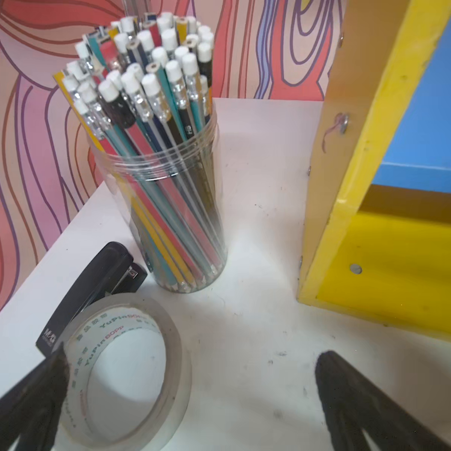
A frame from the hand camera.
**how much do we shift the wrist sideways to center the fingers on the black stapler at 93,289
[inches] Return JSON. Count right as positive.**
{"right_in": -3.2}

**teleop check: sideways distance from claw to the tape roll at 128,374? [inches] Return JSON. Count right as positive.**
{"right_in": -2.0}

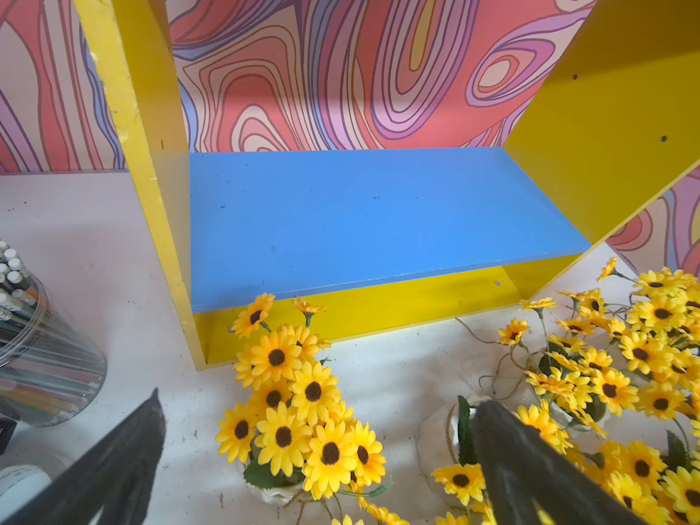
**how much do we shift the wrist sideways to center the fingers on the white pot at 433,444
[inches] Return JSON. Use signs: + is right.**
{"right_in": 4.9}

**teleop check: sideways distance from claw to the tape roll at 0,493? [inches] Return JSON. Positive means right.**
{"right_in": -11.0}

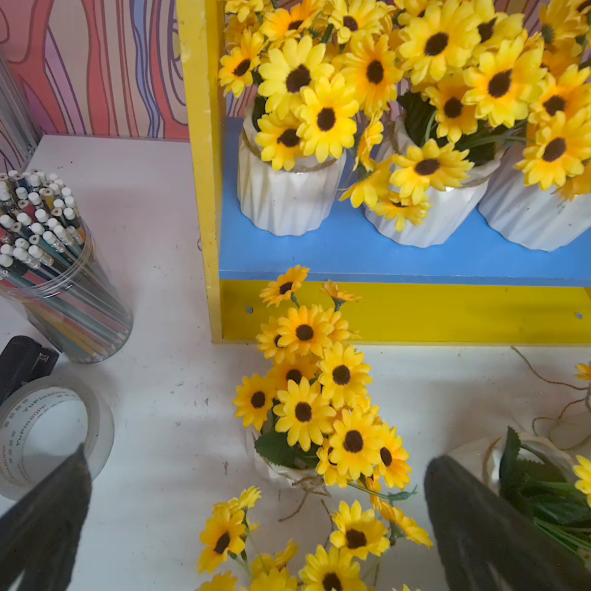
**how much do we shift the wrist sideways to center the fingers on the small white ribbed sunflower pot at 304,409
[inches] Return JSON. Use signs: + is right.**
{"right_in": 1.2}

